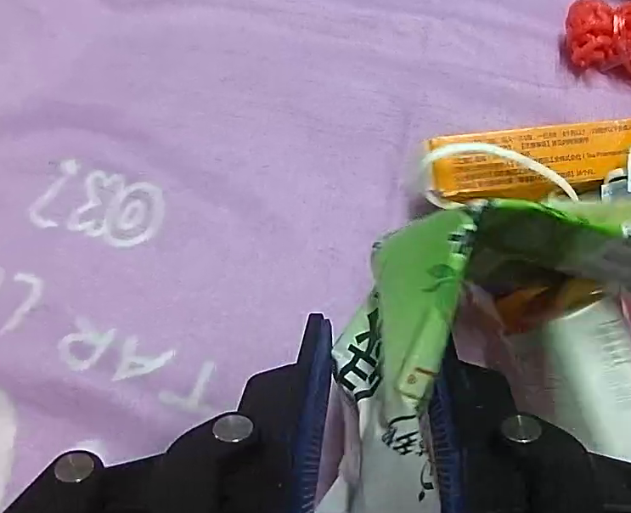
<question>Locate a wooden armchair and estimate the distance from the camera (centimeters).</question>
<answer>No wooden armchair in view, so I can't say.</answer>
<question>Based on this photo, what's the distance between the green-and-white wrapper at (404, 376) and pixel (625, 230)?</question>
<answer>5.1 cm</answer>
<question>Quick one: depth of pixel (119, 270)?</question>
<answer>18.2 cm</answer>
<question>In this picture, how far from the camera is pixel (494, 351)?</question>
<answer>16.0 cm</answer>
